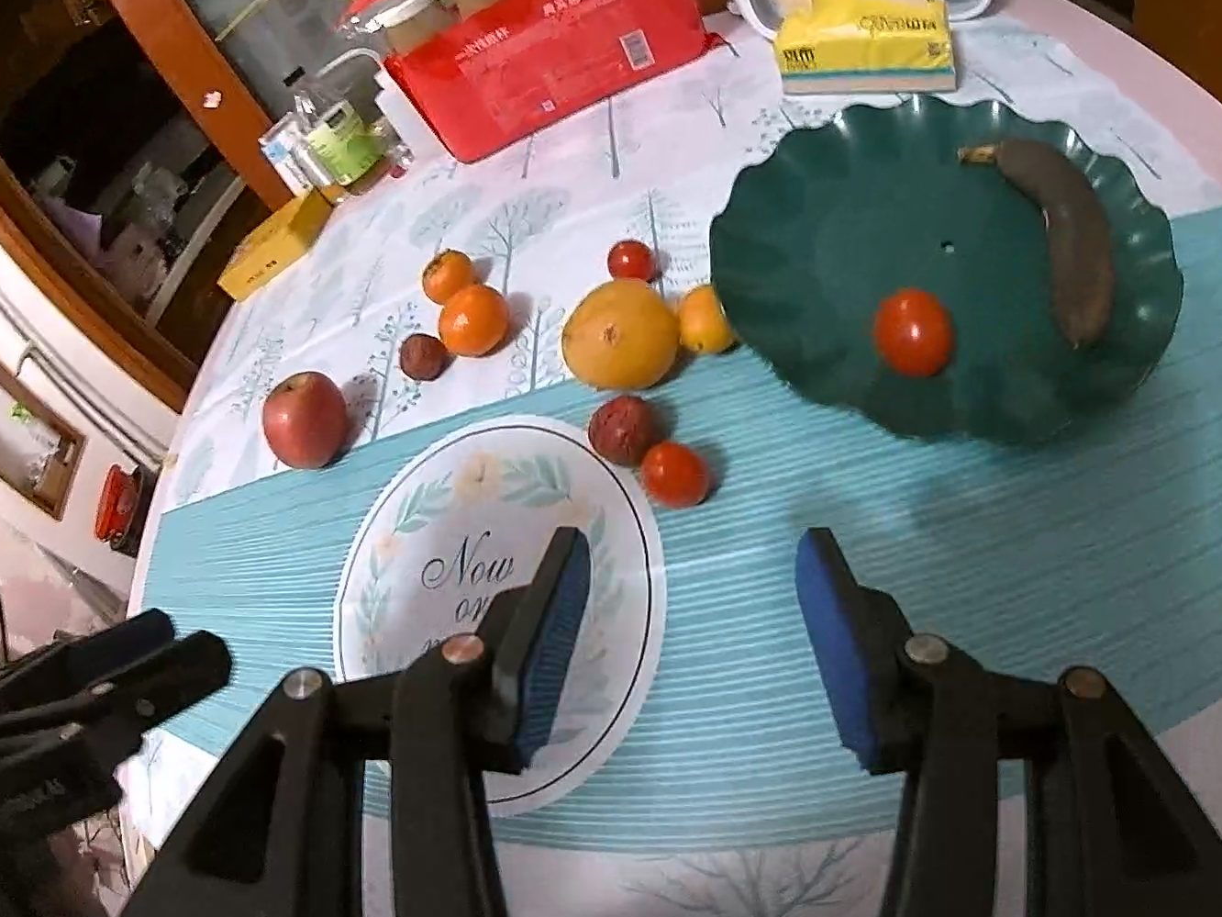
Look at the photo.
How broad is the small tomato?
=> about 1.2 inches
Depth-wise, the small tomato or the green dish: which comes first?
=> the small tomato
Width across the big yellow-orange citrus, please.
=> about 2.1 inches
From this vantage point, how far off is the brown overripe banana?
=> about 8.3 inches
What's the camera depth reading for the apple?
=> about 11.7 inches
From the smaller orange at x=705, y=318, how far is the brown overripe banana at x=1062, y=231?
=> about 6.9 inches
